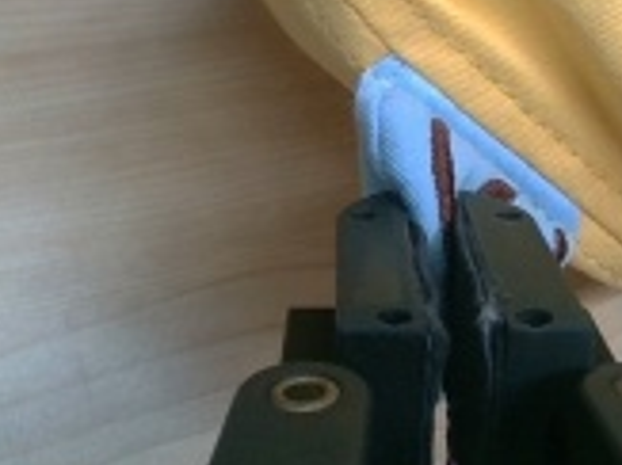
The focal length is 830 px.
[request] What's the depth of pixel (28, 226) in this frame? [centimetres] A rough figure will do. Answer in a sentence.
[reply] Looking through the camera, pixel (28, 226) is about 20 cm away.
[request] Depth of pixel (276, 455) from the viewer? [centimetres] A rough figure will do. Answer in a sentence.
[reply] Pixel (276, 455) appears at a camera distance of 7 cm.
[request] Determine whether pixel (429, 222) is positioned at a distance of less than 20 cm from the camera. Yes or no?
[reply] Yes.
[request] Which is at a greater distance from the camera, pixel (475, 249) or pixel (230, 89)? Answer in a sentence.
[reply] Between pixel (475, 249) and pixel (230, 89), the one lying at greater depth is pixel (230, 89).
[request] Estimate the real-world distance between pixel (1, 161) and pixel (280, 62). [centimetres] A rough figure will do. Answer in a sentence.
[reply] The direct distance between pixel (1, 161) and pixel (280, 62) works out to 8 cm.
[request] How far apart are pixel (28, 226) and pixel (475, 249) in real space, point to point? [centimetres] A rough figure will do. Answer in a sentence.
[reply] The distance separating pixel (28, 226) and pixel (475, 249) is roughly 13 cm.
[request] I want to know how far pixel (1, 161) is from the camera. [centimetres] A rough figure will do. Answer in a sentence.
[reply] The range from the camera to pixel (1, 161) is 20 cm.
